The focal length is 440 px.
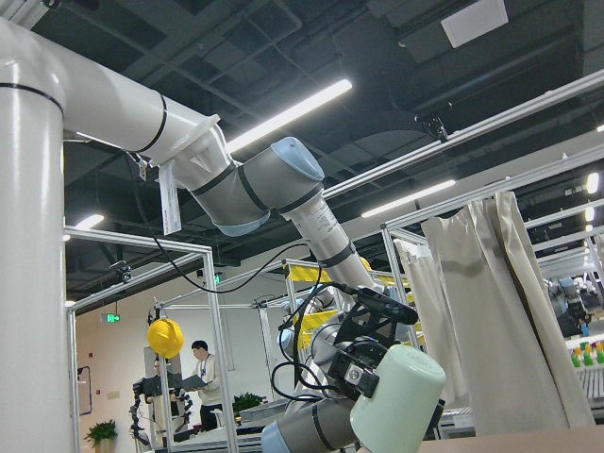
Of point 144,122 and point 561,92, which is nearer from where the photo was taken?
point 144,122

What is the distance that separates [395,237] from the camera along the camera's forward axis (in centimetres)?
236.2

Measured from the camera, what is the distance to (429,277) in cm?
232.2

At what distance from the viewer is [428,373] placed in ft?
1.401

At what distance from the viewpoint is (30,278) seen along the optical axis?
1.718 ft

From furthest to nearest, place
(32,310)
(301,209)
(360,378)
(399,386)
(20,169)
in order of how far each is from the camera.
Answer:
(301,209) > (20,169) > (32,310) > (360,378) > (399,386)

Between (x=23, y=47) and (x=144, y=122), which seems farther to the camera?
(x=144, y=122)

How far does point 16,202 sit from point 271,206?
46.7 cm

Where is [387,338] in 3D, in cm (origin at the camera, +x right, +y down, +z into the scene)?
(11.9, 16.0, 61.6)

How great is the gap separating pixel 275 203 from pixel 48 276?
17.77 inches

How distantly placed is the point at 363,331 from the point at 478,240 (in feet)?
4.717

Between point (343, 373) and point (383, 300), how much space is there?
14.8 cm

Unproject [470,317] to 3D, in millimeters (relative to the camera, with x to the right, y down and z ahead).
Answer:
(729, 404, 1903)

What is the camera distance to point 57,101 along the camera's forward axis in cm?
62.6

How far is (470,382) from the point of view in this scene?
186.2 centimetres

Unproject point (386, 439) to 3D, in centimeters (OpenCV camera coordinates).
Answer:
(7.9, 20.3, 41.3)

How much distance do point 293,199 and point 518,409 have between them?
141.7cm

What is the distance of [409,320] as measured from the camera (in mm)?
627

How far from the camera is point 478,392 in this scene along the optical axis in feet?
6.000

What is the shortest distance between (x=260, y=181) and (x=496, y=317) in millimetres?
1381

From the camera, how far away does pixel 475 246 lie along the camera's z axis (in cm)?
191.9

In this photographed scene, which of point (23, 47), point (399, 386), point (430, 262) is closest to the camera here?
point (399, 386)

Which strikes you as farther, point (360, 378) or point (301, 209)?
point (301, 209)
